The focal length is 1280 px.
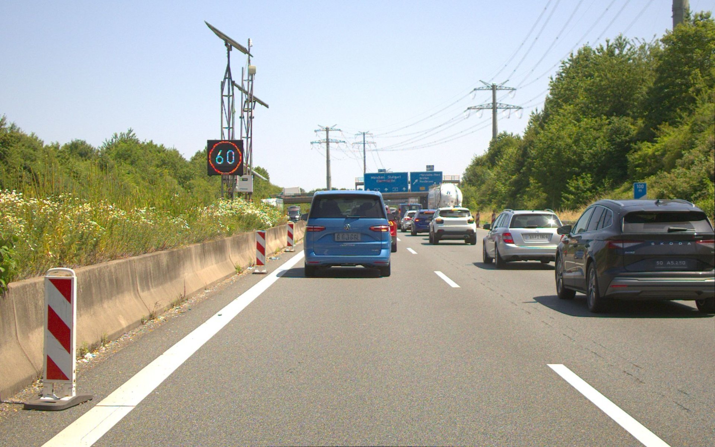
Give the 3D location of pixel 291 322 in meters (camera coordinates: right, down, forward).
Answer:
(-0.82, 1.32, 16.37)

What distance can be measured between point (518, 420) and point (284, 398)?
199 cm

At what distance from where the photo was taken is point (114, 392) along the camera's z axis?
1027cm

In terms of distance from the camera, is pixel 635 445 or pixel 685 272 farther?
pixel 685 272

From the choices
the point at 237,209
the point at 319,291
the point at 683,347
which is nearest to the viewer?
the point at 683,347

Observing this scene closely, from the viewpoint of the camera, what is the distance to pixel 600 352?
1325cm

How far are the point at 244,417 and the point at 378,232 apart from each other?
18014mm

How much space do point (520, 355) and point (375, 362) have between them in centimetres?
157

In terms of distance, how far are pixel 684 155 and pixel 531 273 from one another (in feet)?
160

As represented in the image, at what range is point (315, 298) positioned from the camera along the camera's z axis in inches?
816

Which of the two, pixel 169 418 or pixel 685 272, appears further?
pixel 685 272

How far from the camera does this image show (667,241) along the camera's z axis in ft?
55.5

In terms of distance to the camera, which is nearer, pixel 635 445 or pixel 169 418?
pixel 635 445

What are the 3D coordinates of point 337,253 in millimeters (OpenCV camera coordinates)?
(-369, 726, 26994)

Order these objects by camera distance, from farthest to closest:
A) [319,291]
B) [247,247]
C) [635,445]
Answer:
[247,247] > [319,291] > [635,445]

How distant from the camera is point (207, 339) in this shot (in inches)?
567

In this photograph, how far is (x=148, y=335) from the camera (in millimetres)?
14898

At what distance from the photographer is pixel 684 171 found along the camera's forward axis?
65.4 metres

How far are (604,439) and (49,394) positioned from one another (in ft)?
13.4

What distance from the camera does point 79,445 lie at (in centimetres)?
803

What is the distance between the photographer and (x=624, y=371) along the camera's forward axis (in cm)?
1166

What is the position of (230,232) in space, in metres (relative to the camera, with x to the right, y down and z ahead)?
(-2.59, 0.28, 26.53)

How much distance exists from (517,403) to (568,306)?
9614mm
